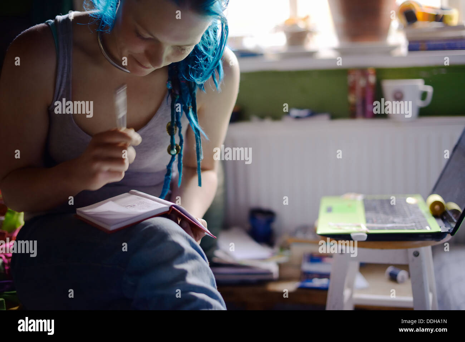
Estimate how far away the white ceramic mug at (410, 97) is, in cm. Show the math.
Edges: (382, 91), (433, 91)
Real size ≈ 17.8 cm
Size in the image = 433 - 382 = 51 px
Focal length ≈ 440 px
Distance = focal length · real size / size in the image = 440 · 17.8 / 51 = 153.6 cm
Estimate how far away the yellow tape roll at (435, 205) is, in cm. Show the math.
Edges: (435, 194), (435, 217)
Real size ≈ 5.2 cm
Size in the image = 217 - 194 = 23 px
Distance = focal length · real size / size in the image = 440 · 5.2 / 23 = 99.5 cm
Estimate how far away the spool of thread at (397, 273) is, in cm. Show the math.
Edges: (385, 271), (408, 278)
Real size ≈ 7.6 cm
Size in the image = √((408 - 385)² + (278 - 271)²) = 24 px
Distance = focal length · real size / size in the image = 440 · 7.6 / 24 = 139.3 cm
